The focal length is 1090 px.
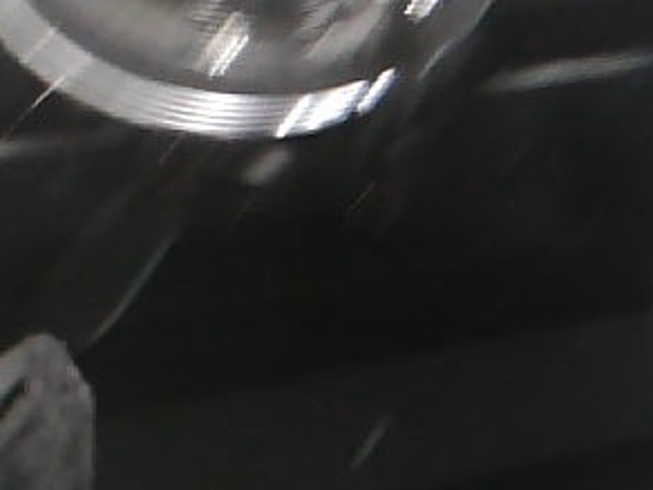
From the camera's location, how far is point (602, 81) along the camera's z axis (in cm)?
36.1

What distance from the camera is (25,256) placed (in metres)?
0.322

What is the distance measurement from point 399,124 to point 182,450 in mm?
122

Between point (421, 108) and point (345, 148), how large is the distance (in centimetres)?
3.0

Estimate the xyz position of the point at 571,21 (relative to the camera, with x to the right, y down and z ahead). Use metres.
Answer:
(0.085, -0.078, 0.372)

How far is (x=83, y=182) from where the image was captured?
33.4 cm

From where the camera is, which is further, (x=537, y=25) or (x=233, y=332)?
(x=537, y=25)

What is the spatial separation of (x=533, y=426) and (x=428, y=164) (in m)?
0.088

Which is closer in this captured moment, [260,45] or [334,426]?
[334,426]

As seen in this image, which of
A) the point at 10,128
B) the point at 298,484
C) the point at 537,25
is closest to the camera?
the point at 298,484

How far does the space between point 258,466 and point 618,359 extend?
0.106 metres

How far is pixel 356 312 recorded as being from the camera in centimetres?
31.8

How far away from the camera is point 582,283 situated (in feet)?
1.066

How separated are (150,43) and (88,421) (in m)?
0.248

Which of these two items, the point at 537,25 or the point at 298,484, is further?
the point at 537,25

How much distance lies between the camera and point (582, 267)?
0.327 m

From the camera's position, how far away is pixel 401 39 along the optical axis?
35.1 cm

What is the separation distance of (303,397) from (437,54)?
0.124 metres

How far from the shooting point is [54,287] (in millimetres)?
318

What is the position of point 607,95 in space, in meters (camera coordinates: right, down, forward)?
(0.093, -0.050, 0.358)

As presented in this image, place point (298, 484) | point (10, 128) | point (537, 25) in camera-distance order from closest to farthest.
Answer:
point (298, 484) → point (10, 128) → point (537, 25)

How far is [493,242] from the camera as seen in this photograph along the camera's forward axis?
13.00 inches

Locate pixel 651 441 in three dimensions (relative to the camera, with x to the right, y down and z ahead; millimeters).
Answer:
(90, 55, 303)
